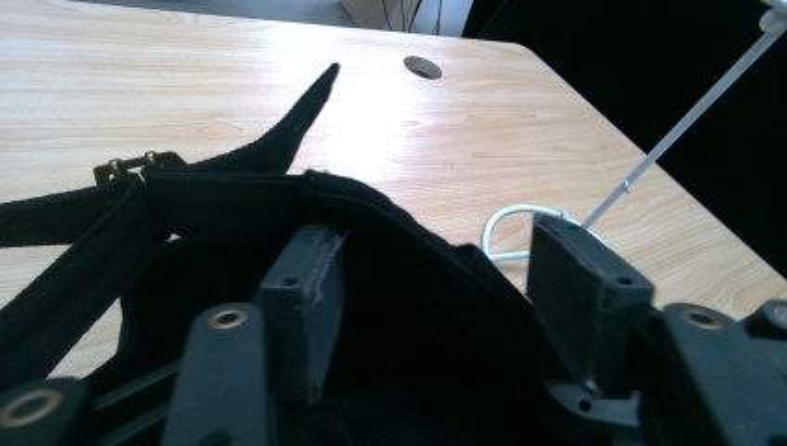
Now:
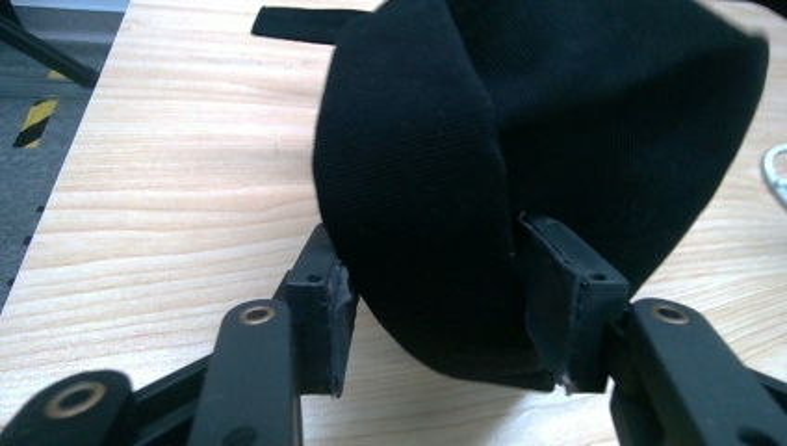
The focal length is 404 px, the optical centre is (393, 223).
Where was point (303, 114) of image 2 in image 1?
out of view
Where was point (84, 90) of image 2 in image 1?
out of view
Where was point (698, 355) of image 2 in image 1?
on the gripper
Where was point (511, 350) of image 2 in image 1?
moved
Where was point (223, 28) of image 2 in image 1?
out of view
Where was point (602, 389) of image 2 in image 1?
on the gripper
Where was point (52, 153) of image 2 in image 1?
out of view
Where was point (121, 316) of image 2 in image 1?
out of view
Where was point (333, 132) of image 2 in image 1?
moved
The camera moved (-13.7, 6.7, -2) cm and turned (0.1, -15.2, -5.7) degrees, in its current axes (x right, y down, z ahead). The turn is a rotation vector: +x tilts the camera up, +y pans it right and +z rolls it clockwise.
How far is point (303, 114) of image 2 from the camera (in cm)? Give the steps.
In image 1: out of view, so can't triangulate
Depth by eye ~ 26.0 cm
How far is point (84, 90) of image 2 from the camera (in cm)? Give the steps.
In image 1: out of view, so can't triangulate
Depth by eye ~ 120.8 cm
